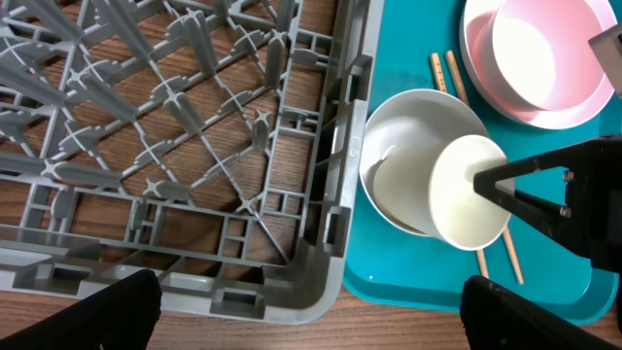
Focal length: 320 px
Someone sees this photo reflected in a mirror. Which half, left or right, should they look at to find the part of the teal tray located at (406, 271)? Answer in JSON.
Answer: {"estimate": "left"}
Looking through the wrist camera, on which side of the gripper would you find the white cup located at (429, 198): left or right? Answer in JSON.
Answer: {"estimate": "right"}
From the camera's perspective, should a hand pushing the white cup sideways away from the gripper start on its left or right side? Answer in JSON.
Answer: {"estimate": "left"}
To move the teal tray located at (406, 271) toward the middle of the image, do I slide it left or right? Answer in JSON.
Answer: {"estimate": "left"}
